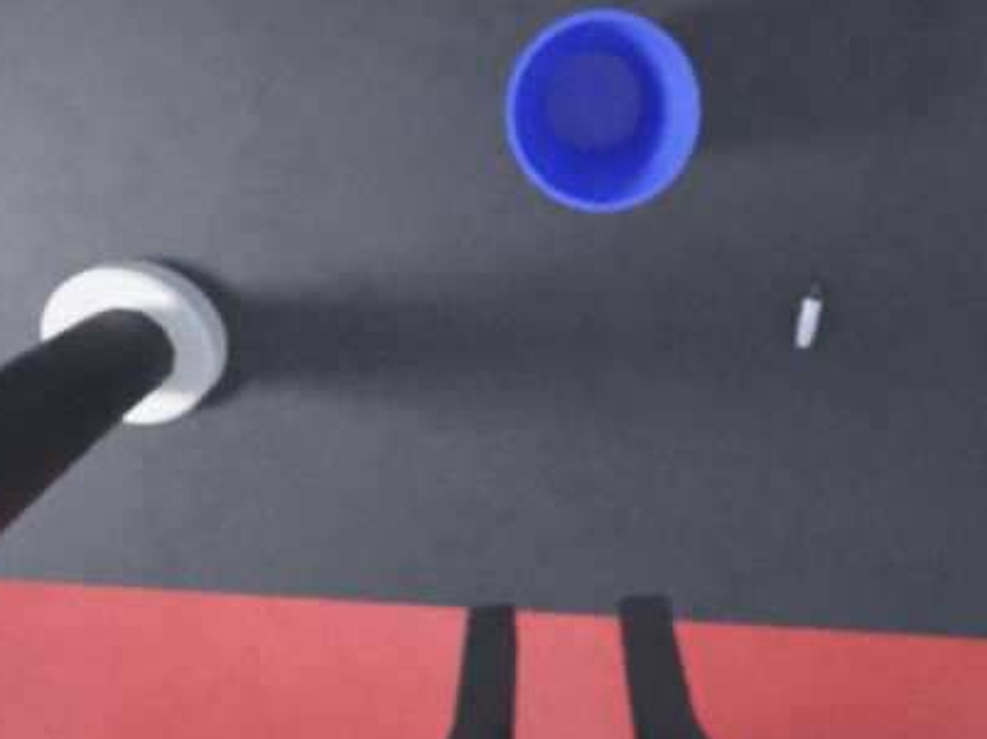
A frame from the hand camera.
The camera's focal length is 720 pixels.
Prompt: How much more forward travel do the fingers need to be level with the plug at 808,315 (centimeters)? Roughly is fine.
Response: Approx. 29 centimeters.

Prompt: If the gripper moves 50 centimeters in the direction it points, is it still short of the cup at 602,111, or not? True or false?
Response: false

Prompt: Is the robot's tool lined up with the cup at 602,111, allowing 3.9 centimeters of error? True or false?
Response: false

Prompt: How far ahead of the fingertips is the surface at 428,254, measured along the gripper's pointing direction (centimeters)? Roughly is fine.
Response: It's 31 centimeters.

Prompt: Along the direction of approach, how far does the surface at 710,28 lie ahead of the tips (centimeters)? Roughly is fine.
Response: About 30 centimeters along the axis.

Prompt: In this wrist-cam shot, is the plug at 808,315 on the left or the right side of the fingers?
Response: Pretty sure it's right.

